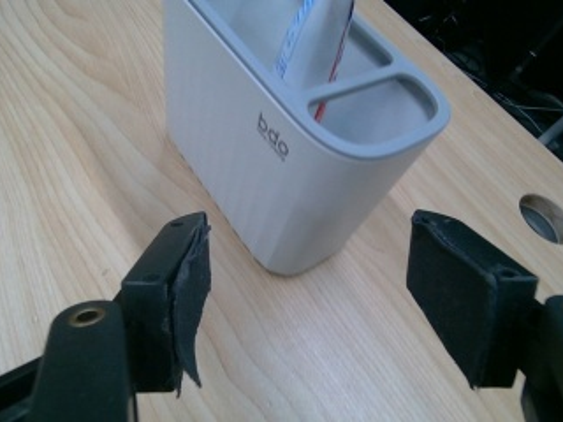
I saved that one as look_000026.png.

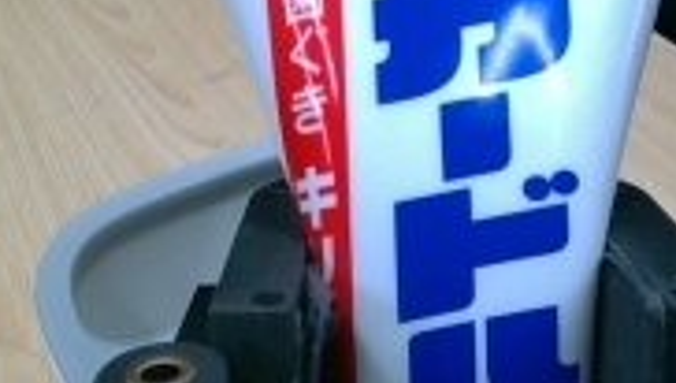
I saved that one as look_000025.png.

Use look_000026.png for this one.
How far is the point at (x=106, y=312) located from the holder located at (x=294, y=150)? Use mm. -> Looks like 98 mm.
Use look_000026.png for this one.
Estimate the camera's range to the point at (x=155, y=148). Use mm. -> Depth: 256 mm.
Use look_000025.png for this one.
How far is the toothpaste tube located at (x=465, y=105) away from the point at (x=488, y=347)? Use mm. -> ~25 mm
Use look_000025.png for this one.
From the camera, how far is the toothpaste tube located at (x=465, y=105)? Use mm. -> Estimated at 73 mm.
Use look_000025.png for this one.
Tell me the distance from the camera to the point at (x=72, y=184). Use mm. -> I'd estimate 325 mm.
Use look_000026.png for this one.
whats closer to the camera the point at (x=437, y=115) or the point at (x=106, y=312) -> That's the point at (x=106, y=312).
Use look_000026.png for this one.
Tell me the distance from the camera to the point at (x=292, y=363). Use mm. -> Maybe 200 mm.
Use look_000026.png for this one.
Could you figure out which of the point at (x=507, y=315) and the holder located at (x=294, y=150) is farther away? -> The holder located at (x=294, y=150) is deeper.
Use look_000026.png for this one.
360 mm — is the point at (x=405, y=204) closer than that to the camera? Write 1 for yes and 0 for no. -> 1
